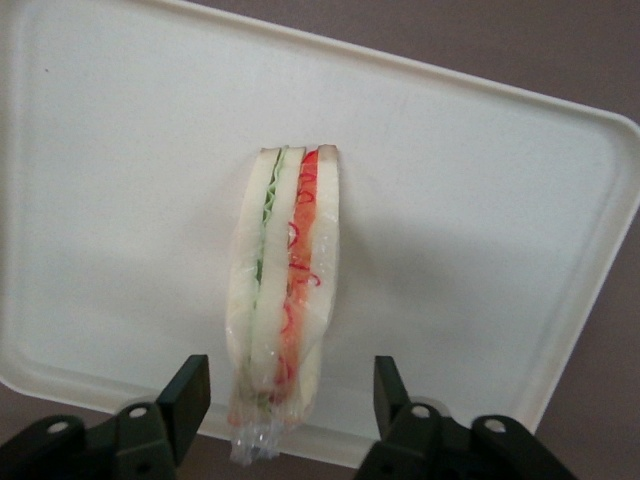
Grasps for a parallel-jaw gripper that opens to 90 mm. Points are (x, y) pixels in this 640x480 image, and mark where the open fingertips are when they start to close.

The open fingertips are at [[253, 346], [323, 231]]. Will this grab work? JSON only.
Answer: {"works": false, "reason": "finger_hits_object"}

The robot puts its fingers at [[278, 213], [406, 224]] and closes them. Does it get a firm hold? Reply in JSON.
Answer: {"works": false, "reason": "finger_hits_object"}

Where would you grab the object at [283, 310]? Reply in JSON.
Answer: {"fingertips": [[213, 301], [357, 305]]}

